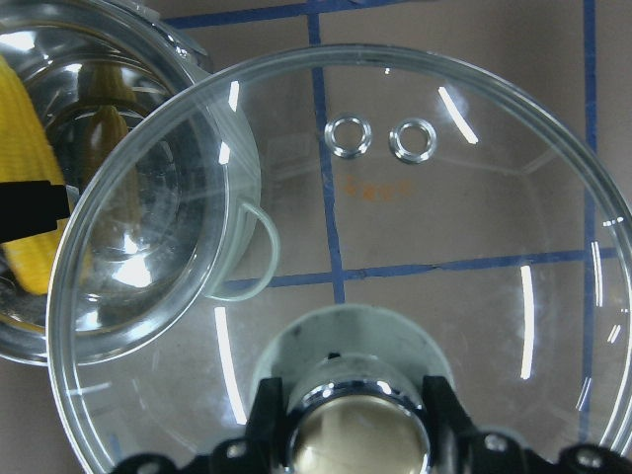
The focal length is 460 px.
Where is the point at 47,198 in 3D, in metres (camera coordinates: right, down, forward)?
(-0.136, -0.019, 0.230)

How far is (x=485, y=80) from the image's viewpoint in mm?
170

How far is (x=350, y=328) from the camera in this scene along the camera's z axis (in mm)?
147

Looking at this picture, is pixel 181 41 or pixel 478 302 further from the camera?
pixel 478 302

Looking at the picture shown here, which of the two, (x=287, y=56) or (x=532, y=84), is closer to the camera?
(x=287, y=56)

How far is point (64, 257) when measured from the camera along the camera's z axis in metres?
0.184

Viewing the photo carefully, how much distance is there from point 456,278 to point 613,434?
0.238 meters

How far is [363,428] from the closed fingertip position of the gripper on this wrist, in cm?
3.7

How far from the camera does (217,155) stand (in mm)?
240

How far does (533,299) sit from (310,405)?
367 millimetres

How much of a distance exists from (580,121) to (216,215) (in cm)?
33.0

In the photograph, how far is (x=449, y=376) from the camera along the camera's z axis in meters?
0.155

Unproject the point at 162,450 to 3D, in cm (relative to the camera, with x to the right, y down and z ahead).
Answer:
(-10.2, 14.0, 30.1)

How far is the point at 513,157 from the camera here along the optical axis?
1.328 ft

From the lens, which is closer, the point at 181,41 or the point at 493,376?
the point at 181,41

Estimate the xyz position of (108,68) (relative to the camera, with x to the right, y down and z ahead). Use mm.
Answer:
(-159, -127, 346)

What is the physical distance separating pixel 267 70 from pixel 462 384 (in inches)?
14.98

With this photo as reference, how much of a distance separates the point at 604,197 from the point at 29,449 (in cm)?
55.7

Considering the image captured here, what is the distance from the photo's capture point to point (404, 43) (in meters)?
0.395

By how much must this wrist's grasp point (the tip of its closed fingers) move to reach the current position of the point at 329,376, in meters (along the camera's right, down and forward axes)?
(-0.008, -0.017, -0.027)

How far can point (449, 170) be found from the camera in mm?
413

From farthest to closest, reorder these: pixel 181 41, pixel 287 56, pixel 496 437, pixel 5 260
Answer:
1. pixel 5 260
2. pixel 181 41
3. pixel 287 56
4. pixel 496 437

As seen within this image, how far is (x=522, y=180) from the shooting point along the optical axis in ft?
1.353

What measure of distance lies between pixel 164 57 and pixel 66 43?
0.087 m

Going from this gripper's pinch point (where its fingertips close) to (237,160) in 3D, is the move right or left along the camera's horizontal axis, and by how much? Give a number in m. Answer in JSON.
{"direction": "left", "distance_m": 0.055}

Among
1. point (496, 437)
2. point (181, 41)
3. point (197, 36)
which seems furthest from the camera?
point (197, 36)

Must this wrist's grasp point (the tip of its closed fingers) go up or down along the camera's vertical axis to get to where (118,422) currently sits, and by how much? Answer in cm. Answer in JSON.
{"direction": "down", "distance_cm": 2.8}
